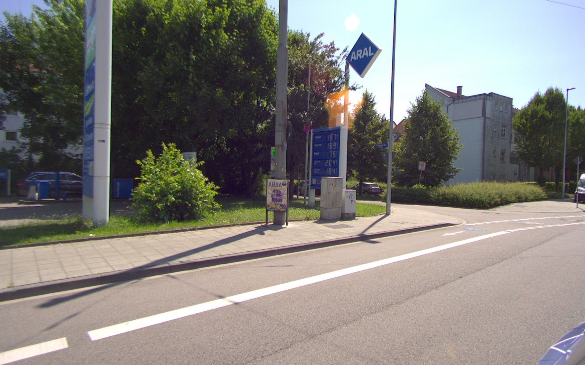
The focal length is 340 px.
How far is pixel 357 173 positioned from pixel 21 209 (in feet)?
99.8

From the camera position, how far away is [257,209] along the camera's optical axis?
12.2 meters

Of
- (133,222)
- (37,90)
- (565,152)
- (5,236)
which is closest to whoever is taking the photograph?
(5,236)

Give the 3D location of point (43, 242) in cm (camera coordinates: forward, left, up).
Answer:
(638, 474, -110)

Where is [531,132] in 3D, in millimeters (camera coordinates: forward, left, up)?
(32837, -23369, 4667)

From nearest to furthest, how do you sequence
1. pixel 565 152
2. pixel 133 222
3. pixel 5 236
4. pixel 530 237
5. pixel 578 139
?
pixel 5 236 < pixel 133 222 < pixel 530 237 < pixel 565 152 < pixel 578 139

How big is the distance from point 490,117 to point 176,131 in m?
36.0

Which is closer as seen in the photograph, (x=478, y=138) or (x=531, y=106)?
(x=531, y=106)

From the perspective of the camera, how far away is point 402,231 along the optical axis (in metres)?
10.0

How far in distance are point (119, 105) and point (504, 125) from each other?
4113 cm

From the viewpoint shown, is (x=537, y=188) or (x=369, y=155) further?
(x=369, y=155)

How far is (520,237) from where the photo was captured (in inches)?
368

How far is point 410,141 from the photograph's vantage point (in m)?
26.4

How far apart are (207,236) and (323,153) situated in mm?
8070

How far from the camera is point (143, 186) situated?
905cm

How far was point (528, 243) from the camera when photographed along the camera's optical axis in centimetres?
842

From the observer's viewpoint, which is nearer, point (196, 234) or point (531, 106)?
point (196, 234)

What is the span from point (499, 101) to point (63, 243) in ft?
145

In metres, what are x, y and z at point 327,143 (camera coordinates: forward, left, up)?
(14.42, -1.50, 1.62)

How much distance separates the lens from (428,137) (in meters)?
25.6

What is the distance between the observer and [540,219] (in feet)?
46.9

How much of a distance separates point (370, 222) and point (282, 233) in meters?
3.71

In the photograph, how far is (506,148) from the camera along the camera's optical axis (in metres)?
39.9
